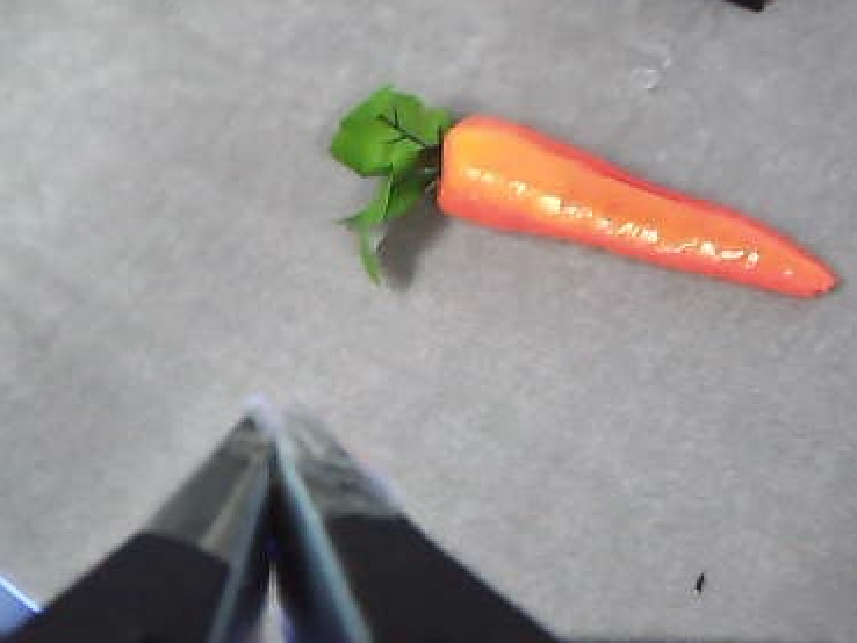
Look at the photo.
* **the carrot at (502,177) forward distance from tips along the tool axis:** 25 centimeters
* **L/R of the carrot at (502,177) w.r.t. gripper:** right
